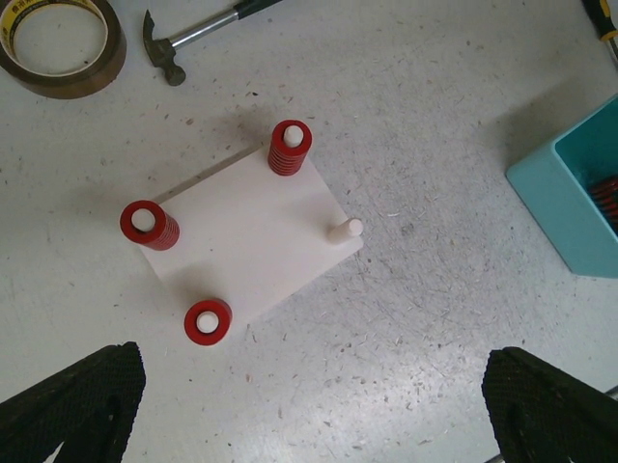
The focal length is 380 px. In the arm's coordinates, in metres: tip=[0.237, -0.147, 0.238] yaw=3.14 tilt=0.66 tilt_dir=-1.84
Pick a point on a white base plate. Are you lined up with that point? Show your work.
White base plate: at (252, 245)
Where the gripper would land if lowered straight down: (267, 327)
Error right in the picture ≈ -0.014 m
Error up in the picture ≈ 0.067 m
Picture right, in the arm's axes = (cos(yaw), sin(yaw)) = (cos(3.14), sin(3.14)) = (-1.000, 0.002)
Picture up, in the arm's axes = (-sin(yaw), cos(yaw)) = (-0.002, -1.000)
Move = error right * picture right + error up * picture up = -0.014 * (-1.000, 0.002) + 0.067 * (-0.002, -1.000) = (0.014, -0.067) m
Goal = tip + move = (0.237, -0.147) + (0.014, -0.067) = (0.251, -0.214) m
Distance to move = sqrt(0.014^2 + (-0.067)^2) = 0.068 m
Lined up (within 0.02 m)? 0.068 >= 0.02, so no
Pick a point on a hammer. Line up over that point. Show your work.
Hammer: at (161, 50)
Where the gripper would land if lowered straight down: (267, 327)
Error right in the picture ≈ -0.095 m
Error up in the picture ≈ 0.234 m
Picture right, in the arm's axes = (cos(yaw), sin(yaw)) = (cos(3.14), sin(3.14)) = (-1.000, 0.002)
Picture up, in the arm's axes = (-sin(yaw), cos(yaw)) = (-0.002, -1.000)
Move = error right * picture right + error up * picture up = -0.095 * (-1.000, 0.002) + 0.234 * (-0.002, -1.000) = (0.095, -0.234) m
Goal = tip + move = (0.237, -0.147) + (0.095, -0.234) = (0.332, -0.381) m
Distance to move = sqrt(0.095^2 + (-0.234)^2) = 0.253 m
Lined up already (within 0.02 m)? 0.253 >= 0.02, so no
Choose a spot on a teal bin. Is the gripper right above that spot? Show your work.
Teal bin: at (552, 180)
Where the gripper would land if lowered straight down: (267, 327)
Error right in the picture ≈ 0.241 m
Error up in the picture ≈ 0.121 m
Picture right, in the arm's axes = (cos(yaw), sin(yaw)) = (cos(3.14), sin(3.14)) = (-1.000, 0.002)
Picture up, in the arm's axes = (-sin(yaw), cos(yaw)) = (-0.002, -1.000)
Move = error right * picture right + error up * picture up = 0.241 * (-1.000, 0.002) + 0.121 * (-0.002, -1.000) = (-0.241, -0.121) m
Goal = tip + move = (0.237, -0.147) + (-0.241, -0.121) = (-0.004, -0.268) m
Distance to move = sqrt((-0.241)^2 + (-0.121)^2) = 0.270 m
Lined up (within 0.02 m)? 0.270 >= 0.02, so no
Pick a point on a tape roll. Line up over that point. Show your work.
Tape roll: at (78, 84)
Where the gripper would land if lowered straight down: (267, 327)
Error right in the picture ≈ -0.157 m
Error up in the picture ≈ 0.196 m
Picture right, in the arm's axes = (cos(yaw), sin(yaw)) = (cos(3.14), sin(3.14)) = (-1.000, 0.002)
Picture up, in the arm's axes = (-sin(yaw), cos(yaw)) = (-0.002, -1.000)
Move = error right * picture right + error up * picture up = -0.157 * (-1.000, 0.002) + 0.196 * (-0.002, -1.000) = (0.157, -0.196) m
Goal = tip + move = (0.237, -0.147) + (0.157, -0.196) = (0.394, -0.343) m
Distance to move = sqrt(0.157^2 + (-0.196)^2) = 0.251 m
Lined up already (within 0.02 m)? 0.251 >= 0.02, so no
